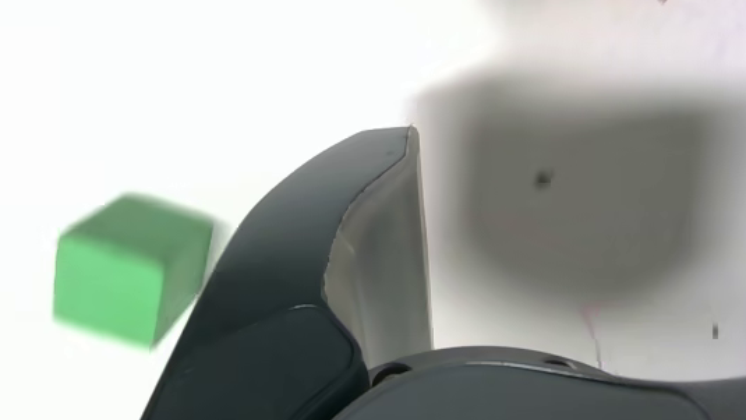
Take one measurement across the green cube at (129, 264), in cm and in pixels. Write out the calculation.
Real span ≈ 5.5 cm
Edges: (109, 333), (149, 199)
Apparent span = √((149 - 109)² + (333 - 199)²) = 140 px
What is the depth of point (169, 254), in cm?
20.1
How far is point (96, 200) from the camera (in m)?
0.227
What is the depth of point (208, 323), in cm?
7.4
